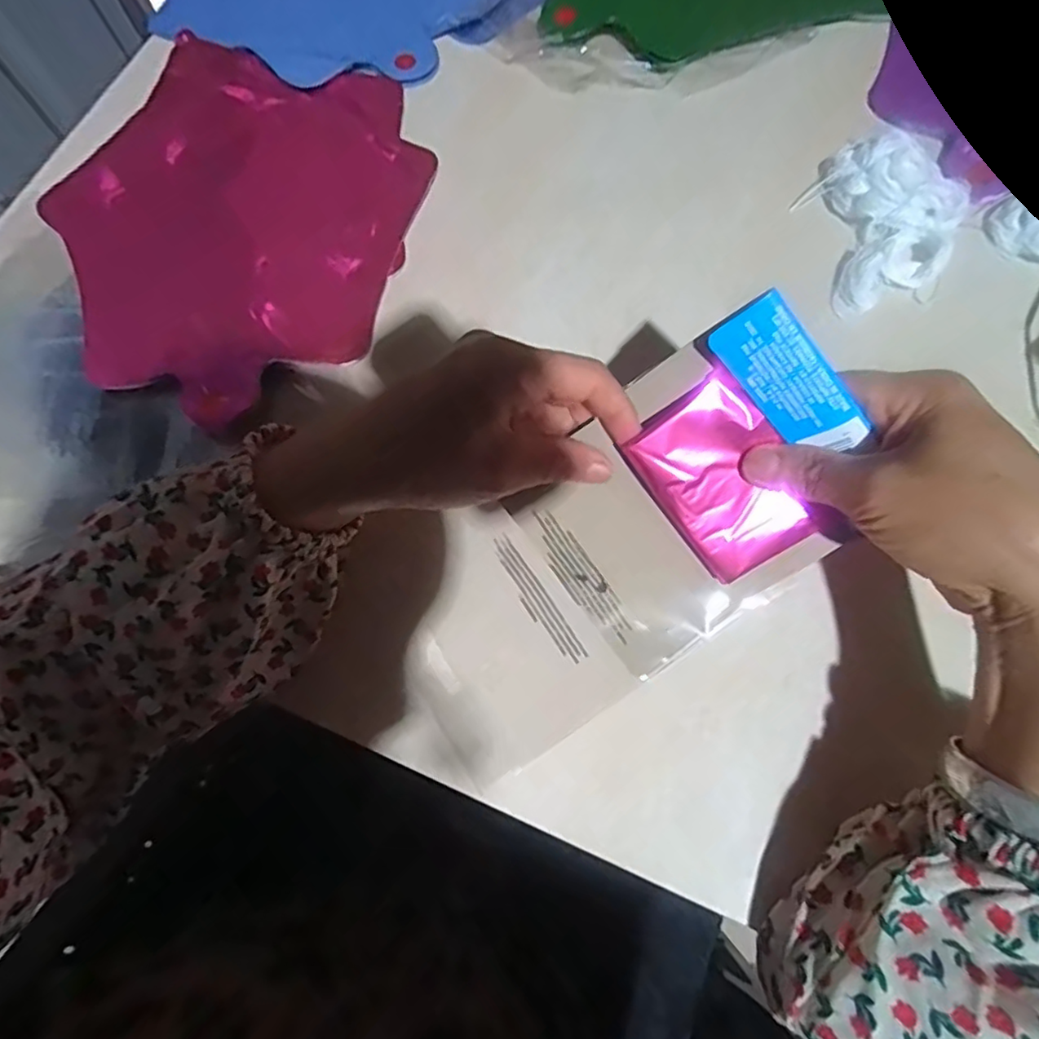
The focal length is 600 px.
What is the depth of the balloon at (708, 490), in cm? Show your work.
Opposite edges: (671, 404), (782, 553)
True size ≈ 8.1 cm
Size in pixels = √((782 - 671)² + (553 - 404)²) = 186 px
Depth = focal length × true size / size in pixels = 600 × 8.1 / 186 = 26.1 cm
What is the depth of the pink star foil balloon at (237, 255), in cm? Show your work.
Opposite edges: (346, 73), (207, 430)
True size ≈ 24.2 cm
Size in pixels = √((346 - 207)² + (430 - 73)²) = 383 px
Depth = focal length × true size / size in pixels = 600 × 24.2 / 383 = 37.9 cm
